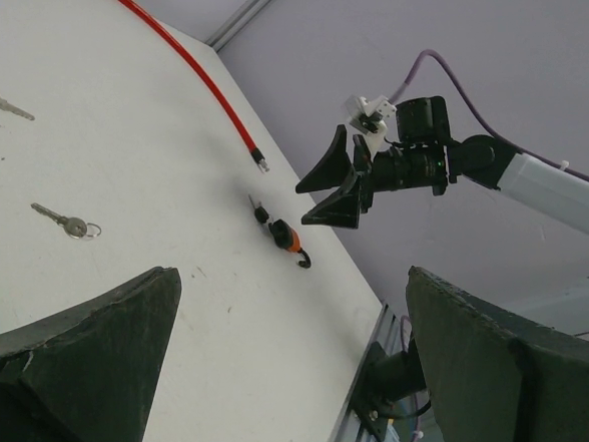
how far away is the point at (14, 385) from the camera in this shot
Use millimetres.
63

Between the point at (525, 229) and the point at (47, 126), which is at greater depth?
point at (525, 229)

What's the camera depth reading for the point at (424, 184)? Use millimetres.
545

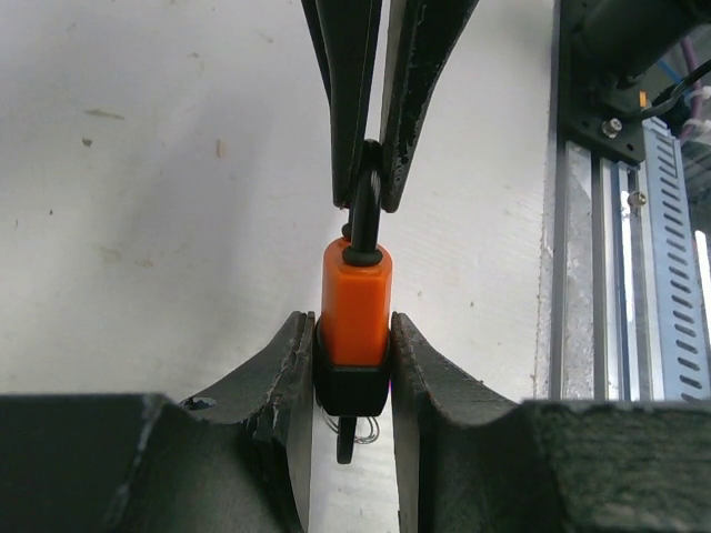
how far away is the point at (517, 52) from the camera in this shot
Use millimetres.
317

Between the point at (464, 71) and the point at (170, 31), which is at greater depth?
point at (464, 71)

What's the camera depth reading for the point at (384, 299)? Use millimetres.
116

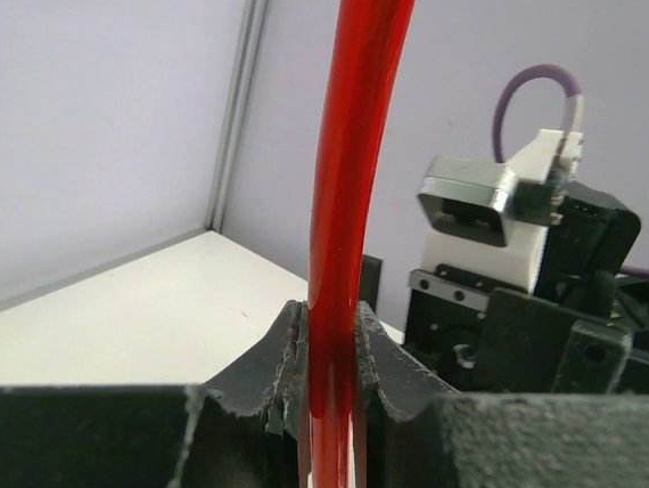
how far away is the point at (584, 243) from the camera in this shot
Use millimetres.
255

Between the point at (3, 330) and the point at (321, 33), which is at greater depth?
point at (321, 33)

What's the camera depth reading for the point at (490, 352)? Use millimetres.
213

